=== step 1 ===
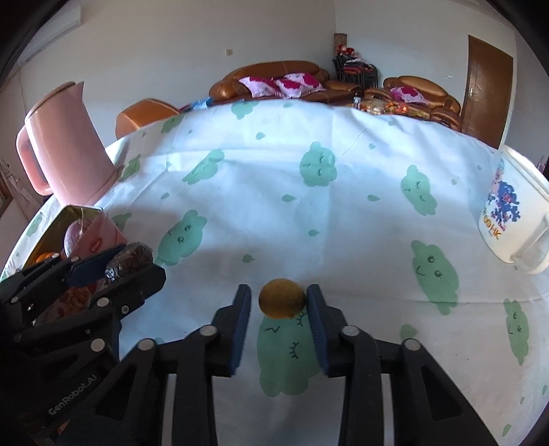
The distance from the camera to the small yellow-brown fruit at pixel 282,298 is 11.2cm.
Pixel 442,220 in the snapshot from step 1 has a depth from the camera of 16.6cm.
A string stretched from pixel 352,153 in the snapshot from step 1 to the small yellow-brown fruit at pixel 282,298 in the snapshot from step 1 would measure 19.3cm.
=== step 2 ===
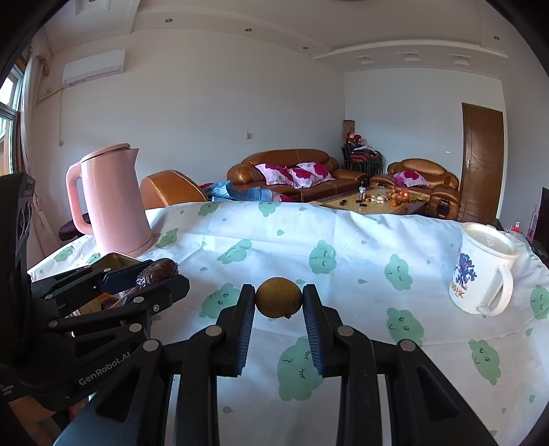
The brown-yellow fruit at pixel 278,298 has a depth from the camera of 11.3cm.
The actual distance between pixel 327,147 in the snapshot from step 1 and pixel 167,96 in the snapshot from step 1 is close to 247.9cm.
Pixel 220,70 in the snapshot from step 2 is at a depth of 214.2cm.
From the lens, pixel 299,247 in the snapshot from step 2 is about 34.7cm away.
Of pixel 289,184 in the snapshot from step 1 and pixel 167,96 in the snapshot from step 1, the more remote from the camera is pixel 167,96 in the snapshot from step 1.
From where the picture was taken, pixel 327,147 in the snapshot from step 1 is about 23.3cm away.
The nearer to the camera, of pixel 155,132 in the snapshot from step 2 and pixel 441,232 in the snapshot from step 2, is pixel 441,232 in the snapshot from step 2.
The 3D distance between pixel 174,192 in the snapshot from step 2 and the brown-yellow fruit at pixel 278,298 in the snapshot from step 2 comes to 135.5cm.
